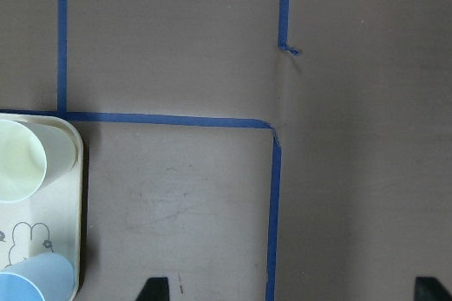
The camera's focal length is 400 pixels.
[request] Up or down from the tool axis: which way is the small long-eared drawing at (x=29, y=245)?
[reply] Down
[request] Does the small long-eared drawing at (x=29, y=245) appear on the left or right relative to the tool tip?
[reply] Left
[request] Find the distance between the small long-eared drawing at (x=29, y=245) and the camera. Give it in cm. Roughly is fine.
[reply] 46 centimetres
